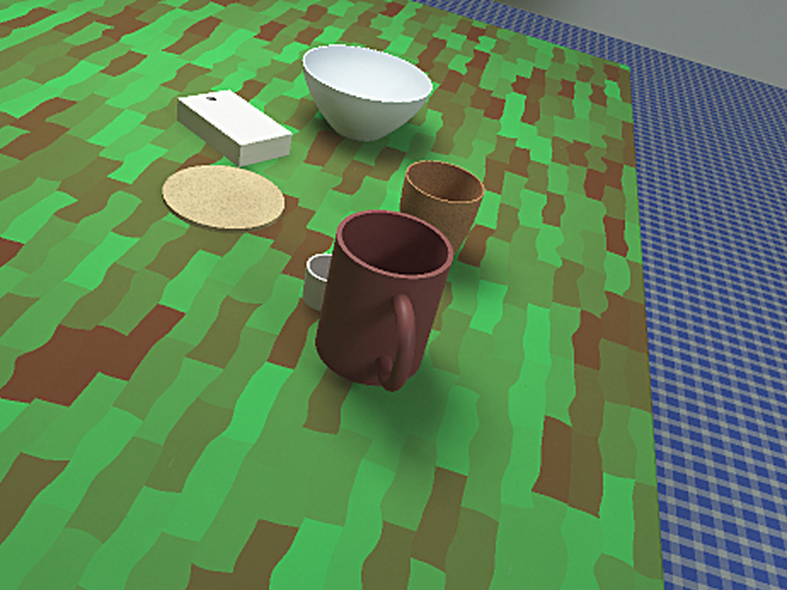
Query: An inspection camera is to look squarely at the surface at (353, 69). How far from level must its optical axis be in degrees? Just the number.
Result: 27
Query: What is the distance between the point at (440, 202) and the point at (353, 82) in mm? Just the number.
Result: 271
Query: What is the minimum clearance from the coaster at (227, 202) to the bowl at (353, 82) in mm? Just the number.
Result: 102
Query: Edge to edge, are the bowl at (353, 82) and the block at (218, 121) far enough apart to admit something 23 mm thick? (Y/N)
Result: Y.
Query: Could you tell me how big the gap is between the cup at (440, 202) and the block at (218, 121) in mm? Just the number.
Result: 133
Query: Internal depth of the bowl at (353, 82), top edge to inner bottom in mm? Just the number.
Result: 54
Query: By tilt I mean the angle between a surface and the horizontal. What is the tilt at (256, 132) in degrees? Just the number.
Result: 2
